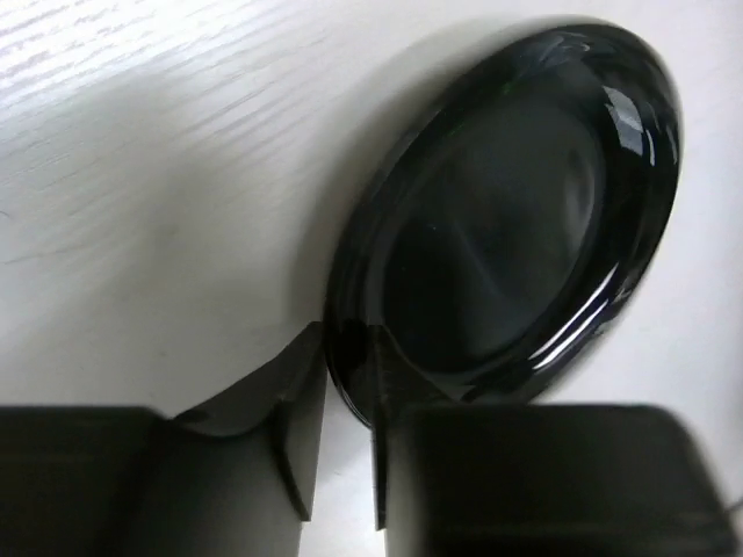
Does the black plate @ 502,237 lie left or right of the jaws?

right

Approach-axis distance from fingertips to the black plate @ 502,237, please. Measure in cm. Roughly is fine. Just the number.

4

